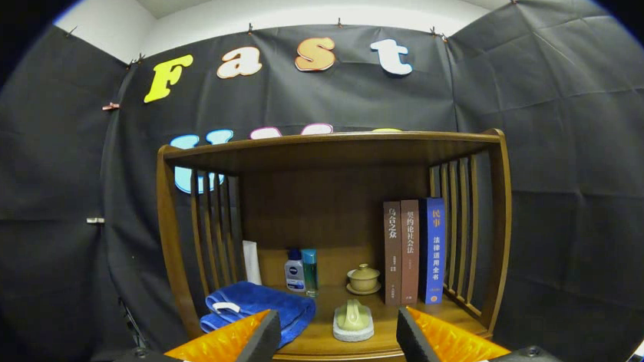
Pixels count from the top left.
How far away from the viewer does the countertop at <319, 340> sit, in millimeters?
355 mm
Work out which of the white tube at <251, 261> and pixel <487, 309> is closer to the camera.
pixel <487, 309>
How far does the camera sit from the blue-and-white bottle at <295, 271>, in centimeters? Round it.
60 cm
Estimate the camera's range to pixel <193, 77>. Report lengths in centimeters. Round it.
110 cm
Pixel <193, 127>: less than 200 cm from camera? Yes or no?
yes
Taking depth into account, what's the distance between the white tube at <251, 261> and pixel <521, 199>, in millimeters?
949 mm
